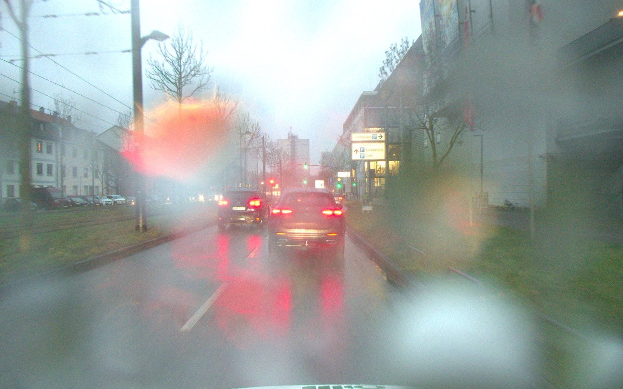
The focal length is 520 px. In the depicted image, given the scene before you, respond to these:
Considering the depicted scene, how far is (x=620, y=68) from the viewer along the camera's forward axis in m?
21.4

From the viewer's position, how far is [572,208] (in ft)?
105

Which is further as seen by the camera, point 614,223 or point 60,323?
point 614,223

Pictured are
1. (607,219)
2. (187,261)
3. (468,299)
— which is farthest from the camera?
(607,219)

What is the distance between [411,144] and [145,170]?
18.0m

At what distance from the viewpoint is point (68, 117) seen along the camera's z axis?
36.9 meters

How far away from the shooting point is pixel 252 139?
48.5 metres

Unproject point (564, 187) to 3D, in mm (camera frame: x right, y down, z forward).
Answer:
(15107, -231, 31950)

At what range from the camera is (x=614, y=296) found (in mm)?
6818

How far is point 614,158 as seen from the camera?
3203 centimetres

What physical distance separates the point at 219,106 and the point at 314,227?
26.4 meters

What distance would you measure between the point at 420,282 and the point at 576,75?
28.9 m

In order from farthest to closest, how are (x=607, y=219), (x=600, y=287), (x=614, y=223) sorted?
(x=607, y=219)
(x=614, y=223)
(x=600, y=287)

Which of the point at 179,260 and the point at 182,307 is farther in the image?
the point at 179,260

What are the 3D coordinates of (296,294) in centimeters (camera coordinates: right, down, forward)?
(-44, 219, 1165)

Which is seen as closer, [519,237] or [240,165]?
[519,237]

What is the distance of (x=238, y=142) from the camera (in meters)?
49.4

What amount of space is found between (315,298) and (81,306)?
18.6ft

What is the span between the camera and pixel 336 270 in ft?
38.4

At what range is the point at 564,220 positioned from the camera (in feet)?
74.4

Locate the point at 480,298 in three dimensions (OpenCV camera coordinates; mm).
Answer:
(2097, 1310, 6716)

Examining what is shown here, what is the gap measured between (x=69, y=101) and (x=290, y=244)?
30471 mm

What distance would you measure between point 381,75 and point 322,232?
40.7ft
